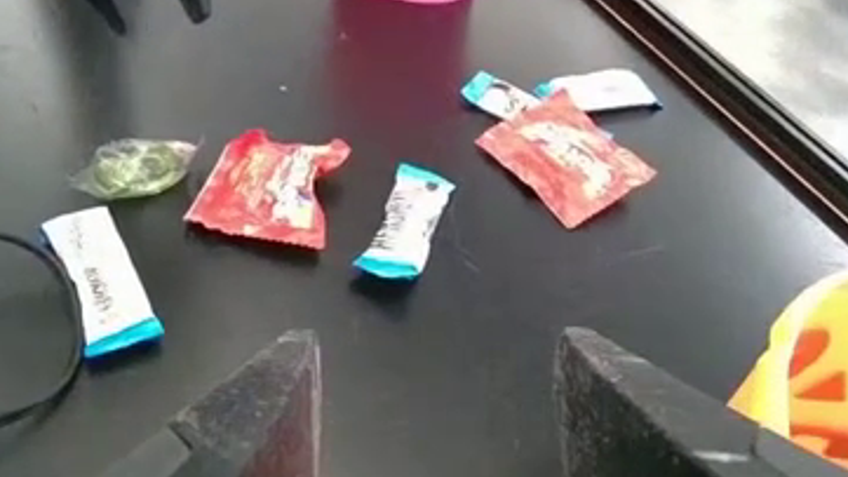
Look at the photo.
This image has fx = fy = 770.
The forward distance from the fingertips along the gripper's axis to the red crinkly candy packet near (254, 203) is 27.8 centimetres.
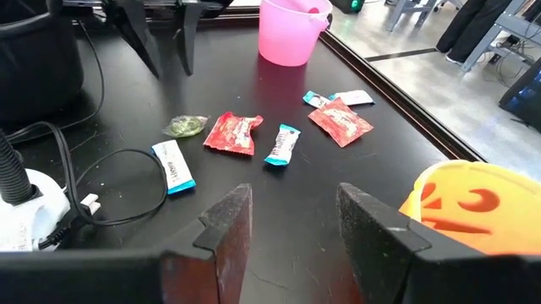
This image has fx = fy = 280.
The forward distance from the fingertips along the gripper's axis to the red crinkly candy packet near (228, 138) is 27.8 centimetres.
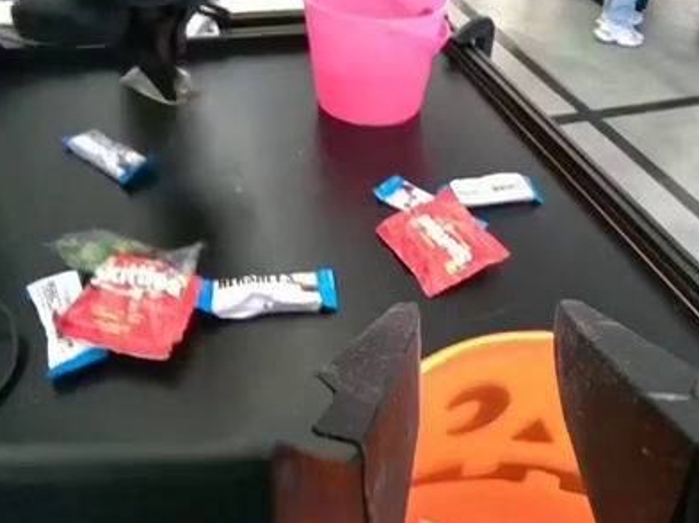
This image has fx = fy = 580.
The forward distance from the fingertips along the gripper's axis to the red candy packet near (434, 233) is 33.5 centimetres.
